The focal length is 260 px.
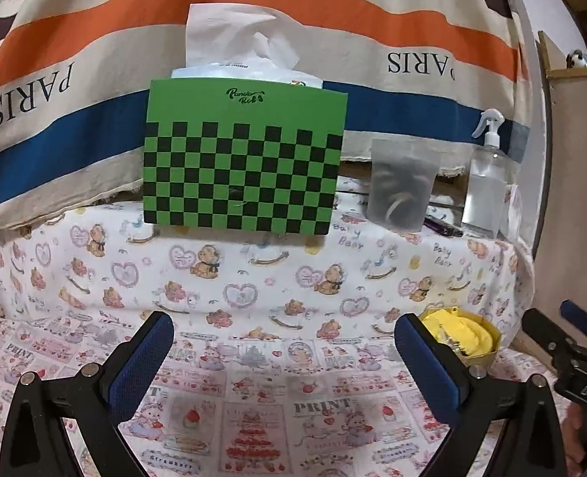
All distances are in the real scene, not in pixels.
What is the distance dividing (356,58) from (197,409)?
0.440 metres

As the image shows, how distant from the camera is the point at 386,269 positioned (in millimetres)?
296

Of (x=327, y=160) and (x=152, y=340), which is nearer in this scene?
(x=152, y=340)

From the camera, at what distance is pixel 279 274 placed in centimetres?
27.2

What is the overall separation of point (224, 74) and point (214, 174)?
0.339ft

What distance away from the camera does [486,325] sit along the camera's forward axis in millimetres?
278

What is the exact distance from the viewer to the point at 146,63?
202mm

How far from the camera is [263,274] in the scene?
0.269 meters

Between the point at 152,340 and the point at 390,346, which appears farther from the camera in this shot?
the point at 390,346

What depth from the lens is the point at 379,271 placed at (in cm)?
29.4

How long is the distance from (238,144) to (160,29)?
0.178 m

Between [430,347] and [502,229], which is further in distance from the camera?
[502,229]

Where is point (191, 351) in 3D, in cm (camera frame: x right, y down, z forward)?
(-11.0, 12.3, 25.0)

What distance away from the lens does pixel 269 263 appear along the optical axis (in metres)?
0.267

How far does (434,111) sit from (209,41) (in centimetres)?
31.5

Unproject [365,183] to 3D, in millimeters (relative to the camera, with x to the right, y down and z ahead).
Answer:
(109, -82, 379)

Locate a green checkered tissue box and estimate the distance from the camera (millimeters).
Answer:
(241, 162), 211 millimeters

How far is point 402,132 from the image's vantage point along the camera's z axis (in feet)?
1.129
